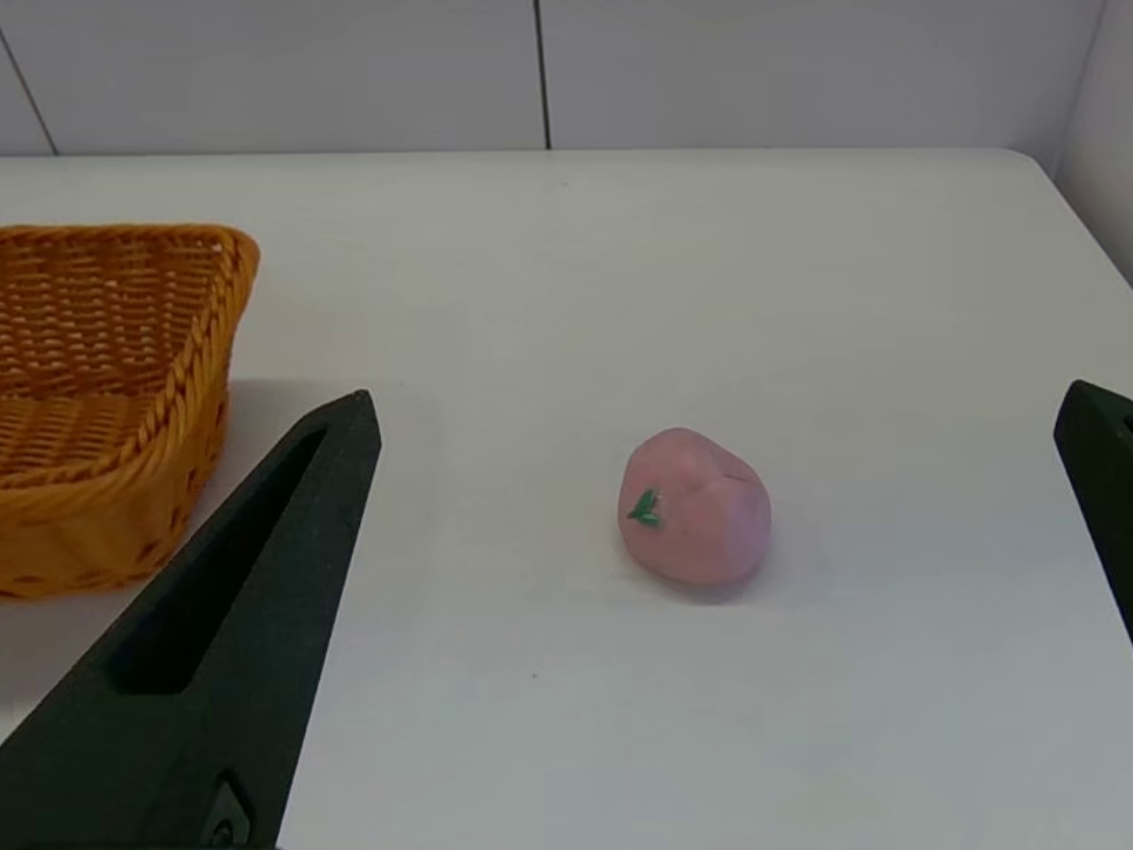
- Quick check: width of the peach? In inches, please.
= 2.3
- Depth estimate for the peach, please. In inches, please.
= 12.1
